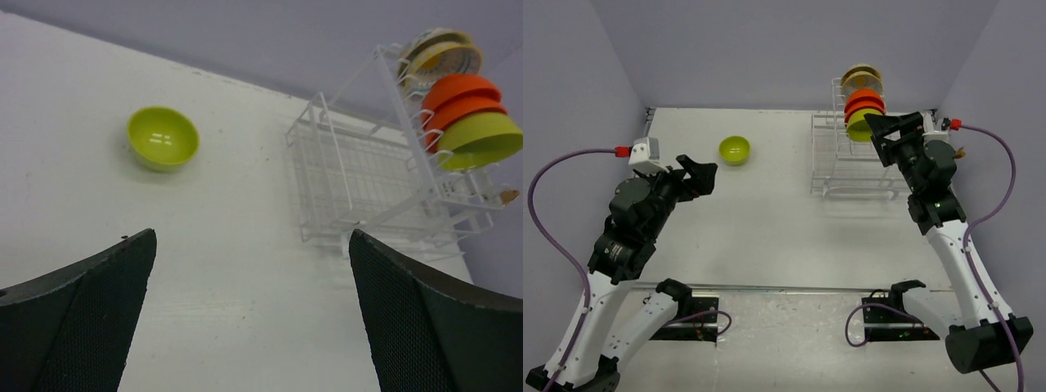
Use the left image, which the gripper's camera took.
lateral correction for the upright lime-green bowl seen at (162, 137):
Left
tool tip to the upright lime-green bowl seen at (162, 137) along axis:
35.2 centimetres
